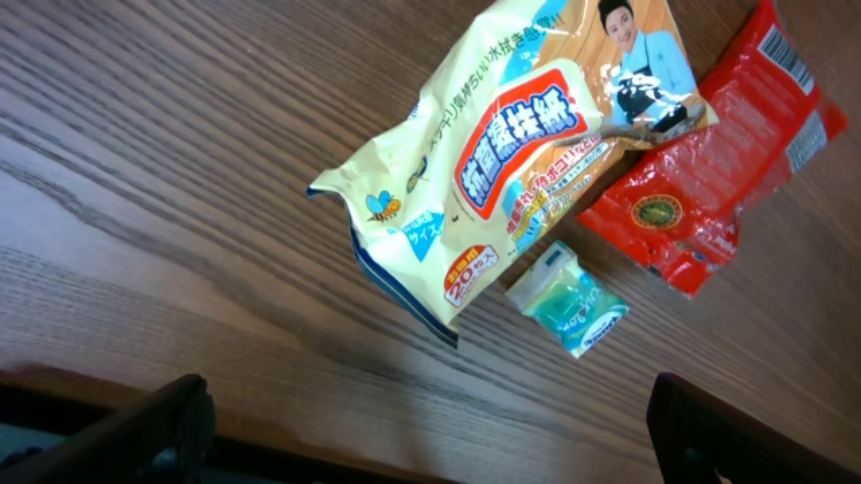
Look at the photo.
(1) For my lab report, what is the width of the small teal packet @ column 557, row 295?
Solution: Around 4.4 cm
